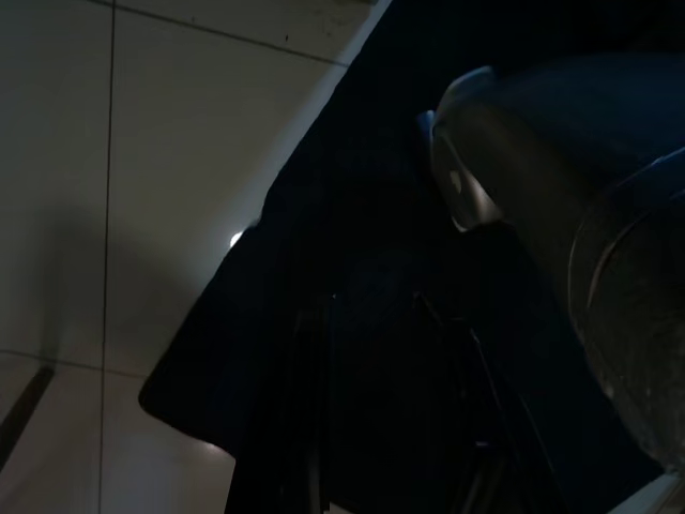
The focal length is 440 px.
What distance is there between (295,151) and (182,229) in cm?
19.0

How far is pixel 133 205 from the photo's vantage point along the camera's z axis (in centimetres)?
58.2

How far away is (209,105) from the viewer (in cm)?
53.7

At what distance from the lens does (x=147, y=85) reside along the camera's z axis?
1.730 ft

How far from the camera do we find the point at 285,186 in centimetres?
57.5

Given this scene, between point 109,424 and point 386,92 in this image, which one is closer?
point 386,92

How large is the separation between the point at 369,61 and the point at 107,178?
1.209 ft

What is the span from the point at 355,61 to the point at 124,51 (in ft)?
0.899

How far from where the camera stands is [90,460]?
79.2cm

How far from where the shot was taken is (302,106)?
541 millimetres

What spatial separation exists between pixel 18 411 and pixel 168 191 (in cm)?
42.0

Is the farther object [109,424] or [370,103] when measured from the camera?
[109,424]

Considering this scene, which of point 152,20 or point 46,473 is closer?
point 152,20

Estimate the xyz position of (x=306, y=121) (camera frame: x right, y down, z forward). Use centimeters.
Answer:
(-5.1, -16.5, 54.8)

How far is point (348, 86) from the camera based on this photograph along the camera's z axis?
1.753 ft

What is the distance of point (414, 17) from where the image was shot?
1.679 ft

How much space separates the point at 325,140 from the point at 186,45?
0.645ft

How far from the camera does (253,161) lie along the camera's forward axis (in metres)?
0.563

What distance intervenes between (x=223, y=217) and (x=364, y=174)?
199mm

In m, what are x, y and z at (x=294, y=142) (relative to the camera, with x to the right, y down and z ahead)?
(-0.067, -0.140, 0.557)

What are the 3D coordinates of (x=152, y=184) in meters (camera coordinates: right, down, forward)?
(-0.255, -0.090, 0.571)
